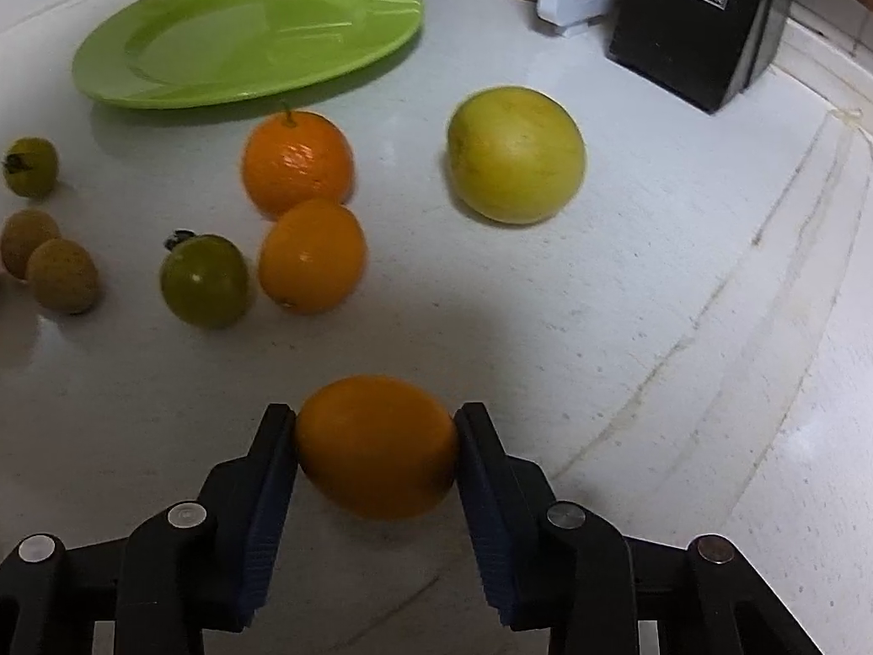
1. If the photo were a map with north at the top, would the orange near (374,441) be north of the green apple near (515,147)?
no
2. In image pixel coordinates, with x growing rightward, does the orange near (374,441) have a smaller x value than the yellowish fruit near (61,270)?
no
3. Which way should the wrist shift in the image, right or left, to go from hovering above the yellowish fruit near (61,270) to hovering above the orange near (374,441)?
right
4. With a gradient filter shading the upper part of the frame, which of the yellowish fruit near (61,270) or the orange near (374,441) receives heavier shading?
the yellowish fruit
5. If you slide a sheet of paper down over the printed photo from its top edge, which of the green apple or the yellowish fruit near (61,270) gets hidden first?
the green apple
